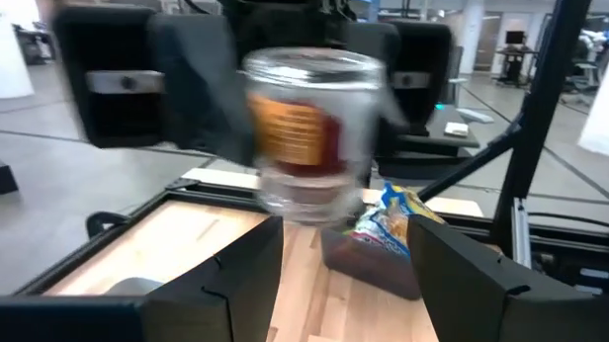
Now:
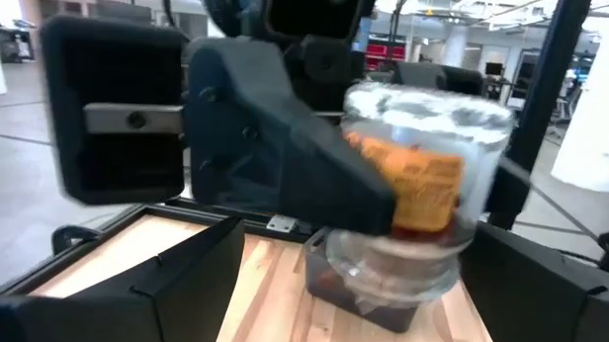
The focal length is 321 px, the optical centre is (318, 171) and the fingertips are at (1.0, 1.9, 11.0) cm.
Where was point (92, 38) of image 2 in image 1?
[89, 21]
